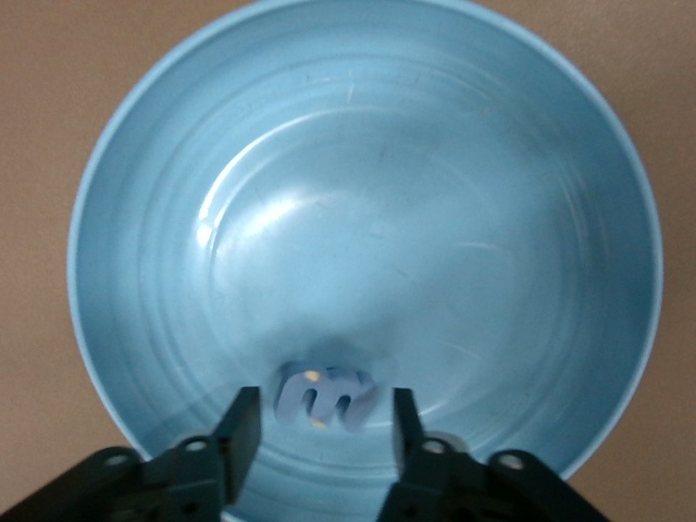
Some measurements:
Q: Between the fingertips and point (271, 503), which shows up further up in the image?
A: the fingertips
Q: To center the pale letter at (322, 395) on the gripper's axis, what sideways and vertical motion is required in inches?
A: 0.0 inches to the left, then 0.4 inches up
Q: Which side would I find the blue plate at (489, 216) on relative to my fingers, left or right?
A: right
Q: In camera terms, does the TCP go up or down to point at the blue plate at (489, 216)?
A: up
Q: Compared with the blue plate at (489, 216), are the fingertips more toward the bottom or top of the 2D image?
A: bottom
